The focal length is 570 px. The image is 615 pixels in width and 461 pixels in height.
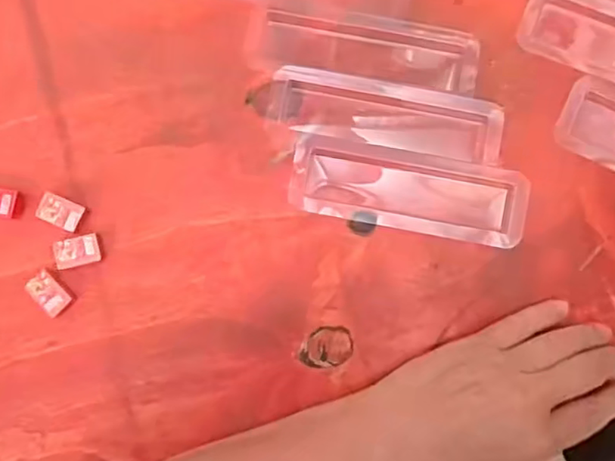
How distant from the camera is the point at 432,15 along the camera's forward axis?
13.83 inches

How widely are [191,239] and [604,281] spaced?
0.250m

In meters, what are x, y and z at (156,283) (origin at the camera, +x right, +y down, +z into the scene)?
(-0.090, 0.031, 0.342)

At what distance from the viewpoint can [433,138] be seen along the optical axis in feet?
1.131

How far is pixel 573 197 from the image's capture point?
1.130ft

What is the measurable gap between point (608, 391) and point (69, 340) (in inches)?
12.28

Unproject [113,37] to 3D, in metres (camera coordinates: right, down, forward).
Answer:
(-0.119, -0.119, 0.352)

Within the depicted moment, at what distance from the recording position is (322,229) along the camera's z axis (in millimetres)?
344

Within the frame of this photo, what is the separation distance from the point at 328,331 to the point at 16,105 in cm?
22.9

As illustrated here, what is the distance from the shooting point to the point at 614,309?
1.120 feet

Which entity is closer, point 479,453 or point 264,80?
point 479,453

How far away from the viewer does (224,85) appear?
0.347 meters

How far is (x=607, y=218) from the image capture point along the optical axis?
34.5 cm

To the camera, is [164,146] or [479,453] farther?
[164,146]

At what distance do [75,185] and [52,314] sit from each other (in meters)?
0.077

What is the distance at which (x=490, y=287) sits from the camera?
33.9 cm

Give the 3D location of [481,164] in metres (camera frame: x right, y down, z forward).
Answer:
(0.104, -0.040, 0.342)

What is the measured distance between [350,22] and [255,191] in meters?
0.120

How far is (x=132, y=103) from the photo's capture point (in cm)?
34.9

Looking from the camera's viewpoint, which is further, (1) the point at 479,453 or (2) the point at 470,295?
(2) the point at 470,295

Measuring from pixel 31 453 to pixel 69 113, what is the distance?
201mm
